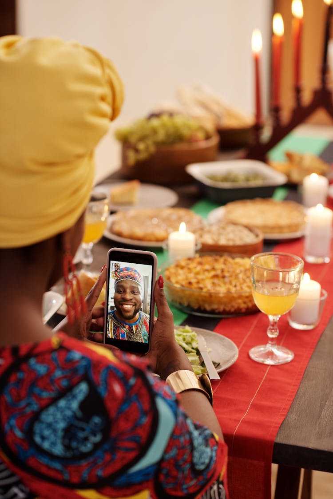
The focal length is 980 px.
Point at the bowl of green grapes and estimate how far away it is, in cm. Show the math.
Pixel: (164, 148)
Edge pixels: (121, 153), (219, 140)
Span in pixels = √((219 - 121)² + (153 - 140)²) = 99 px
Real span ≈ 24.4 cm
Depth = focal length · real span / span in pixels = 980 · 24.4 / 99 = 241.5 cm
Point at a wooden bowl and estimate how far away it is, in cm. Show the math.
Pixel: (170, 161)
Edge pixels: (121, 174), (218, 148)
Span in pixels = √((218 - 121)² + (174 - 148)²) = 100 px
Real span ≈ 25.1 cm
Depth = focal length · real span / span in pixels = 980 · 25.1 / 100 = 246.0 cm
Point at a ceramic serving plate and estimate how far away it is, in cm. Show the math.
Pixel: (239, 185)
Edge pixels: (187, 171), (286, 181)
Span in pixels = √((286 - 187)² + (181 - 171)²) = 100 px
Real span ≈ 23.5 cm
Depth = focal length · real span / span in pixels = 980 · 23.5 / 100 = 230.3 cm
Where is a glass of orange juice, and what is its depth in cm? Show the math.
Pixel: (275, 298)
Edge pixels: (271, 364), (277, 252)
Span in pixels = √((277 - 271)² + (364 - 252)²) = 112 px
Real span ≈ 17.7 cm
Depth = focal length · real span / span in pixels = 980 · 17.7 / 112 = 154.9 cm
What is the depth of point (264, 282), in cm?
153.1
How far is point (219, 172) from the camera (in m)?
2.37
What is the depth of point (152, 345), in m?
1.44
